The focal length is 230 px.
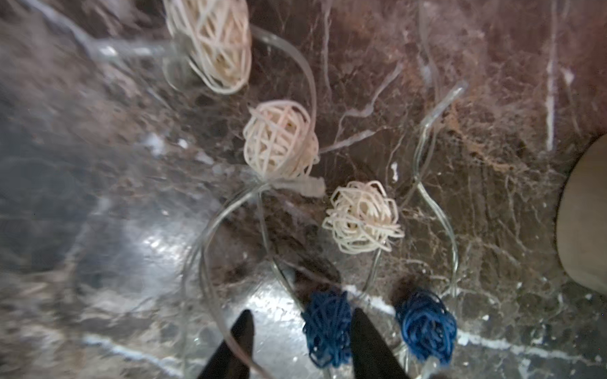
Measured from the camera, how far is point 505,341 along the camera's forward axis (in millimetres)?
160

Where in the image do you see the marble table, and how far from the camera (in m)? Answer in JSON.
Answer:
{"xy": [494, 168], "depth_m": 0.139}

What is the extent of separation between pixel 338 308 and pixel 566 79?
0.615 ft

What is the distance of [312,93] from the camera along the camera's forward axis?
0.11 metres

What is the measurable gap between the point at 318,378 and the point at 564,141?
20.5cm

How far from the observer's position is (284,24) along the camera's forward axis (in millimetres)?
103

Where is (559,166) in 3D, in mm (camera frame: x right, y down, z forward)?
(165, -14, 151)

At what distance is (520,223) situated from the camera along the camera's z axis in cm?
15.0

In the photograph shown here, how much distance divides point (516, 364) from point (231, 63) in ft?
0.83

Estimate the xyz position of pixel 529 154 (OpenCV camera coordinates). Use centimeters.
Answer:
(14.0, -2.0, 14.4)

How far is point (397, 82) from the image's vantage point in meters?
0.12

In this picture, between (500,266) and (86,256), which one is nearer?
(86,256)

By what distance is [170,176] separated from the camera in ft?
0.33

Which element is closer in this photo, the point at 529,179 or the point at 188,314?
the point at 188,314

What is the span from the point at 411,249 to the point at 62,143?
0.557 feet

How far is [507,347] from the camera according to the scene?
0.529 feet

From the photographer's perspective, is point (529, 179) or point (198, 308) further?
point (529, 179)

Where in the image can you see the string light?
[279,139]

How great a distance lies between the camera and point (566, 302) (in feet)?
0.56
